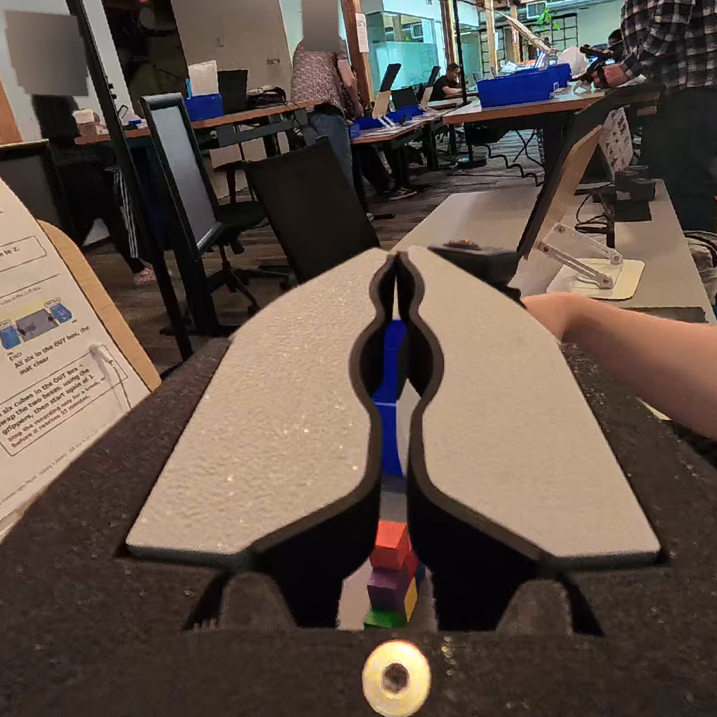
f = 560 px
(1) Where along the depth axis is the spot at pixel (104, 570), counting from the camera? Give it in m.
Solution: Approximately 0.067m
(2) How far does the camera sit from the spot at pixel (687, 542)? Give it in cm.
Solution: Approximately 6.6cm
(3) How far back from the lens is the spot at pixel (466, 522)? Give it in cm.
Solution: Approximately 7.0cm
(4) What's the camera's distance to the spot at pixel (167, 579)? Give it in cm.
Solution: Approximately 6.6cm
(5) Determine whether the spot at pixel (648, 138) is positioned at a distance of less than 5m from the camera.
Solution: Yes
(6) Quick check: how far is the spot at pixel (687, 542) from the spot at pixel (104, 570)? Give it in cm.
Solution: Approximately 6.6cm
